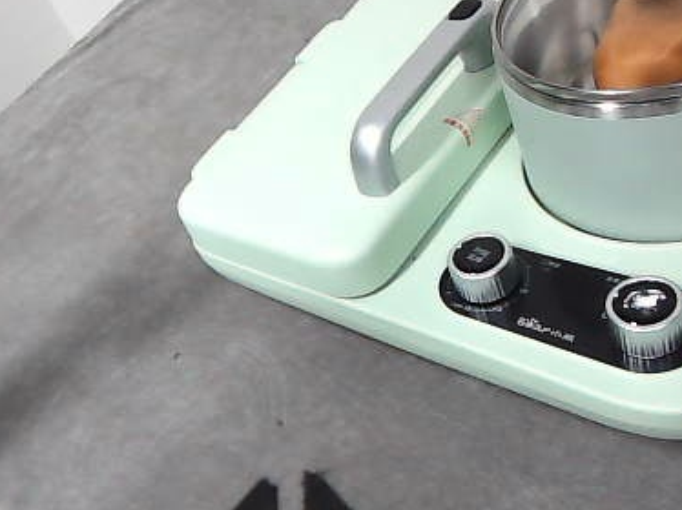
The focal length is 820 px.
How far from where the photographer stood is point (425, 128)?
0.476m

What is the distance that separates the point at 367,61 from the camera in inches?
21.85

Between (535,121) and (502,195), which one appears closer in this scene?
(535,121)

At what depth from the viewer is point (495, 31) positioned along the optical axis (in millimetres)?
408

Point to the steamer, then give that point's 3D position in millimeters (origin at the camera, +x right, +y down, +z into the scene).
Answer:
[655, 148], at (136, -46, 372)

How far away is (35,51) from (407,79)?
1.309 meters

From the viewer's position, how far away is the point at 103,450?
522mm

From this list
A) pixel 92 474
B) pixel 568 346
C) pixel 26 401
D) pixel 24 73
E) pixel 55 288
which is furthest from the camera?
pixel 24 73

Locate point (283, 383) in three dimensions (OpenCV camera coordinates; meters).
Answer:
(-0.036, 0.081, 0.509)

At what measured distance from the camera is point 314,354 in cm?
51.7

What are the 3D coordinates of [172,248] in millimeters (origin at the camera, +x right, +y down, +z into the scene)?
(-133, -5, 642)

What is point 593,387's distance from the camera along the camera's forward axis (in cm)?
37.8

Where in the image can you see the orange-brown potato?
(668, 24)

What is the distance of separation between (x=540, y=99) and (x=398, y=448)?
197 millimetres

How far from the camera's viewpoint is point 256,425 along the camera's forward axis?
494 mm

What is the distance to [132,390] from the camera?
550 millimetres

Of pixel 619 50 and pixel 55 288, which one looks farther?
pixel 55 288

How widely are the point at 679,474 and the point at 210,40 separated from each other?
0.633 metres

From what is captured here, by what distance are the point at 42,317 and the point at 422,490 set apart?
357 mm
